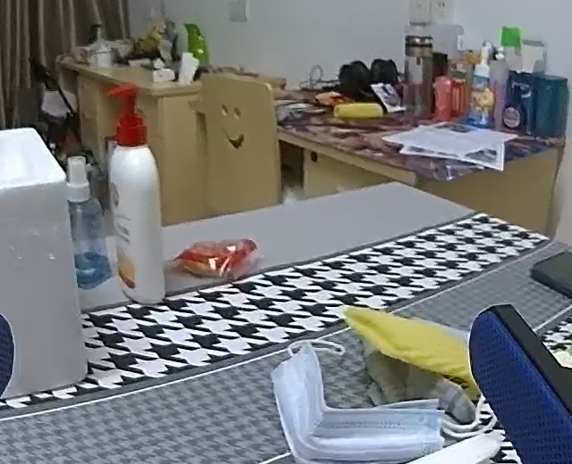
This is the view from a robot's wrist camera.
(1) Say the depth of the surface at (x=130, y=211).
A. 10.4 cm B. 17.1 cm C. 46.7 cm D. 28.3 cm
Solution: C.
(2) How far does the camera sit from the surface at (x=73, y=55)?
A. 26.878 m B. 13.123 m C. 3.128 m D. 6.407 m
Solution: C.
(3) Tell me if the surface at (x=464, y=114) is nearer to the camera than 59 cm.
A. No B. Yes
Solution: A.
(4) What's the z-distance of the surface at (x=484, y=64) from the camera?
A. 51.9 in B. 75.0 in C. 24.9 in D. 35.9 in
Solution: A.
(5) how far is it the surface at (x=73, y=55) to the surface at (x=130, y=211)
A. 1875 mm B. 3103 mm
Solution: B.
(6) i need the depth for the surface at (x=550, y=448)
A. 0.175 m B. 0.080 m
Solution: B.
